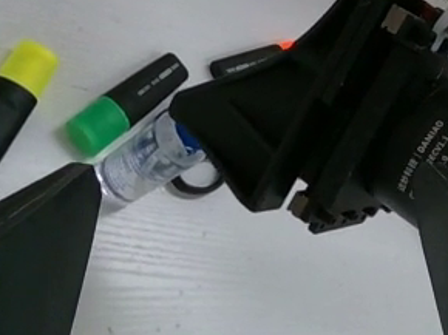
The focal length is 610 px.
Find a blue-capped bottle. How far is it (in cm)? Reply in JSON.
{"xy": [161, 150], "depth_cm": 30.8}
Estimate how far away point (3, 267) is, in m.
0.098
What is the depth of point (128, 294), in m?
0.344
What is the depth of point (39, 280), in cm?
11.3
